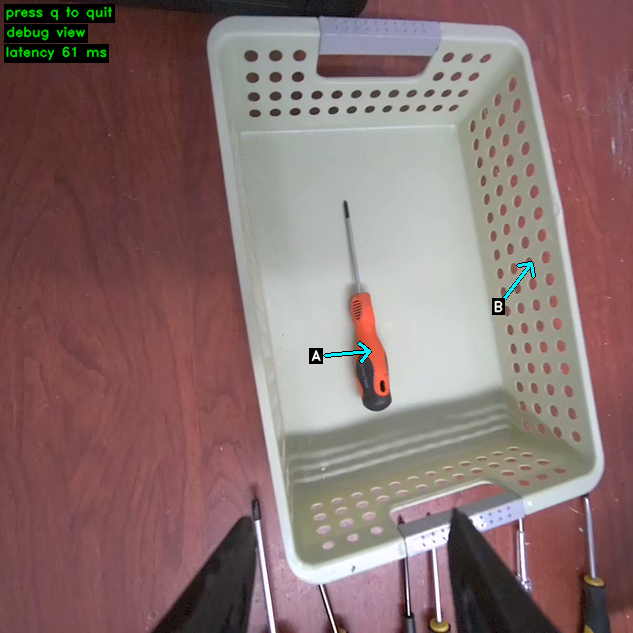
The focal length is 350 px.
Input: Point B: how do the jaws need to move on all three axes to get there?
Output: The fingertips need to go 13.2 centimetres to the right, 0.3 centimetres up and 19.6 centimetres forward.
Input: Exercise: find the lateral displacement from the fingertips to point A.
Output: 0.9 centimetres to the right to line up with point A.
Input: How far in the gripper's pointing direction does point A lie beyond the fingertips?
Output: I'd say 16.7 centimetres.
